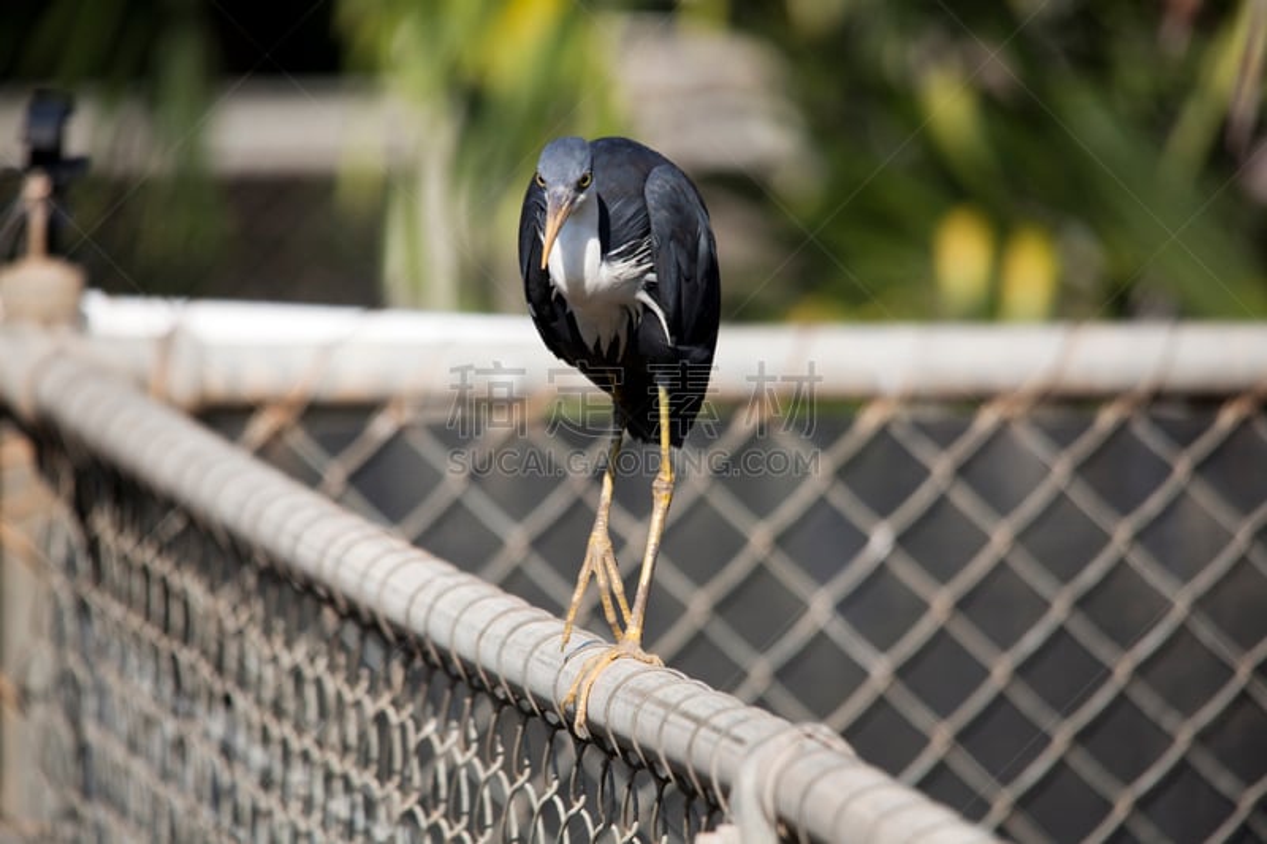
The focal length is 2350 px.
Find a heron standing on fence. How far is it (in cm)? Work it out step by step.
Position in the image: (624, 328)
Endpoints: (582, 732), (615, 138)
Apparent span = √((615 − 582)² + (732 − 138)²) = 595 px
Real span ≈ 41.0 cm
Depth = focal length × real span ÷ apparent span = 2350 × 41.0 ÷ 595 = 161.9 cm
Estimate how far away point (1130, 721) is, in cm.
210.9
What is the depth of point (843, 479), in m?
2.138
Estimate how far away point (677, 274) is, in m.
1.607
